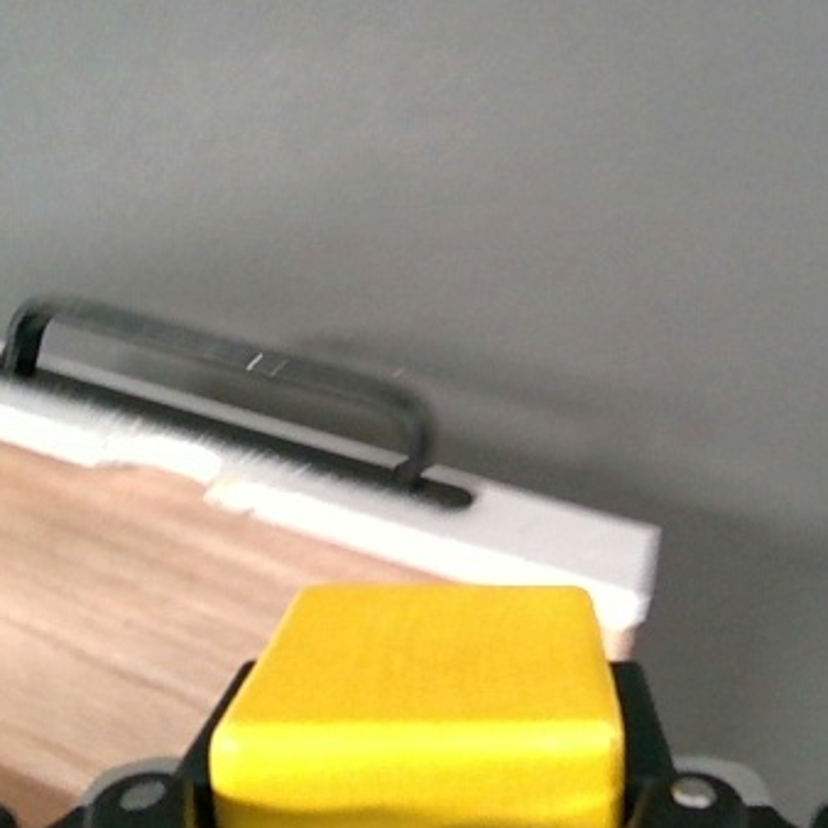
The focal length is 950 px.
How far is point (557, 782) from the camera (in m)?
0.109
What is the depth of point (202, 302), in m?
0.483
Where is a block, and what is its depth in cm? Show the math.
Location: (417, 738)
Endpoints: (209, 779), (623, 779)
Span in pixels = 623 − 209 = 414 px
Physical span ≈ 4.9 cm
Distance from the camera = focal length × physical span / span in pixels = 950 × 4.9 / 414 = 11.2 cm
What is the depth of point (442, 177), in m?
0.447
